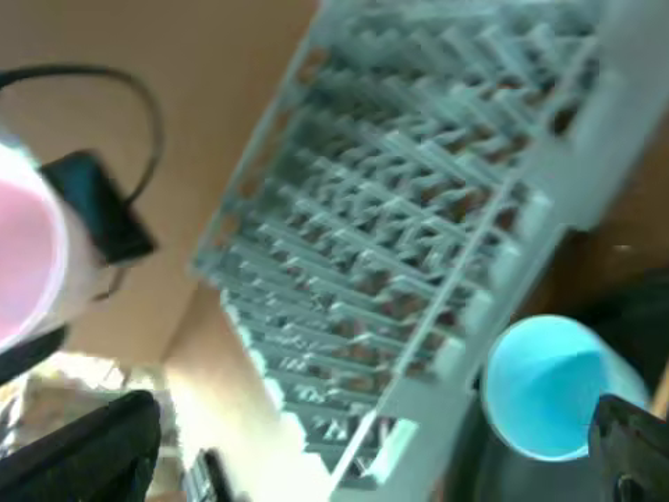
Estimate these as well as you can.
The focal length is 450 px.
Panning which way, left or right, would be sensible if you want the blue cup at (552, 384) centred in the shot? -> Right
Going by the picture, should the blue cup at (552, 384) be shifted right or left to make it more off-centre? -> Right
